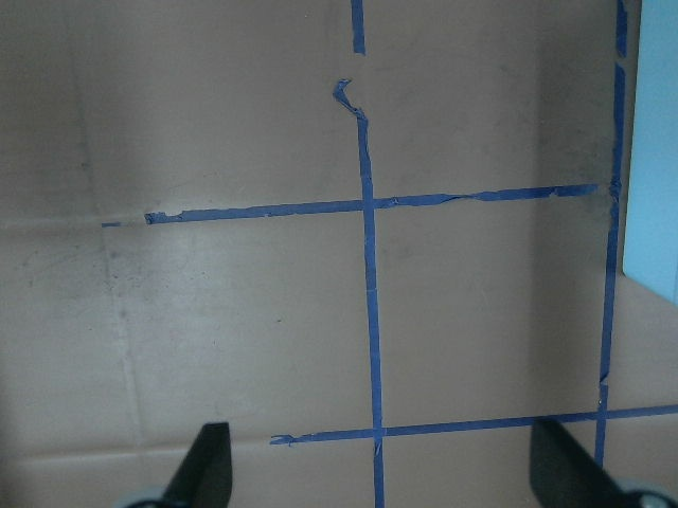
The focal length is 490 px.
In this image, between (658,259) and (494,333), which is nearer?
(658,259)

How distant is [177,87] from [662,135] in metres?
0.422

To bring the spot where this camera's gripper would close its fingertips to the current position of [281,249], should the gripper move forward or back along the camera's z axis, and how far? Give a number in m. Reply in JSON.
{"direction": "forward", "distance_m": 0.305}

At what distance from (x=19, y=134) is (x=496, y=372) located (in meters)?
0.504

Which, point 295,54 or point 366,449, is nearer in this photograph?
point 295,54

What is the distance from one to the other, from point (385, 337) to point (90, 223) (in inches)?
11.77

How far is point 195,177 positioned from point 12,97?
0.561ft

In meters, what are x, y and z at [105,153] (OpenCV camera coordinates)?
(-0.216, -0.087, 0.440)

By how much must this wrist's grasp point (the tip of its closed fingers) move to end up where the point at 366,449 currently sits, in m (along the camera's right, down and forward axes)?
(0.011, 0.148, 0.353)

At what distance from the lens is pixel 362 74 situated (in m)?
0.434

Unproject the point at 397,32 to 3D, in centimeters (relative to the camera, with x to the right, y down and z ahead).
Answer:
(4.6, -19.1, 42.7)

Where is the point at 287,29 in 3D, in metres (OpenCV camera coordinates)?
(-0.050, -0.192, 0.423)

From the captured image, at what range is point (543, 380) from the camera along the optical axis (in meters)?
0.504

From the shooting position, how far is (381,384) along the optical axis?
49.8cm

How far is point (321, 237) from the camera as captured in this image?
464mm

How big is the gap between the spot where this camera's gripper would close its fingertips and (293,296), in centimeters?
32.1

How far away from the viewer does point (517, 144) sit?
1.484ft

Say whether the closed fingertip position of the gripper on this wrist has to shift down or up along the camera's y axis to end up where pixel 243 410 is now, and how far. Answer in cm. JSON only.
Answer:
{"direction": "down", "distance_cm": 10.3}

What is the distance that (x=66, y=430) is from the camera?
1.627ft

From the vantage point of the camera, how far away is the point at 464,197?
0.460m

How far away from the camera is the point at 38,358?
479 millimetres

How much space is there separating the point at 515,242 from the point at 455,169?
0.093 meters

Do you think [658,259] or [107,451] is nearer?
[658,259]

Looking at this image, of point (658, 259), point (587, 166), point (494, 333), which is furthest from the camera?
point (494, 333)

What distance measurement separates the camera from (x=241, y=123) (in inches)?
17.28

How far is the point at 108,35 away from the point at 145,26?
0.108 feet

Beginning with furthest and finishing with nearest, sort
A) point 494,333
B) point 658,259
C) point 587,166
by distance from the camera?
point 494,333 → point 587,166 → point 658,259
